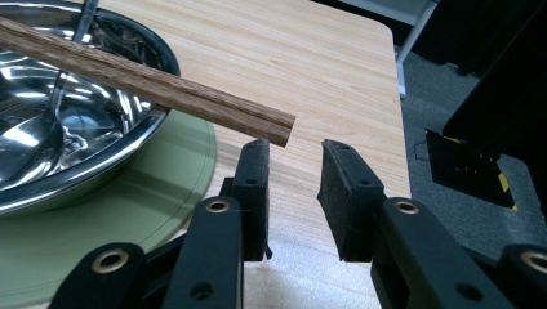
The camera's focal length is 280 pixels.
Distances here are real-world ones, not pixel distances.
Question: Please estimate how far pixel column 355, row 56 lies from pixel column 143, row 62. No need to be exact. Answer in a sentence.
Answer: The straight-line distance between pixel column 355, row 56 and pixel column 143, row 62 is 215 mm.

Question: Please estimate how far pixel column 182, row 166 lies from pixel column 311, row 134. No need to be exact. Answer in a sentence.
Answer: The straight-line distance between pixel column 182, row 166 and pixel column 311, row 134 is 92 mm.

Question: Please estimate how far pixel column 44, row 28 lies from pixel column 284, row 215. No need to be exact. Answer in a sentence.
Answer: The straight-line distance between pixel column 44, row 28 and pixel column 284, row 215 is 167 mm.

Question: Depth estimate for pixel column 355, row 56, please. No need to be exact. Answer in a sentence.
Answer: Judging by eye, pixel column 355, row 56 is 289 mm from the camera.

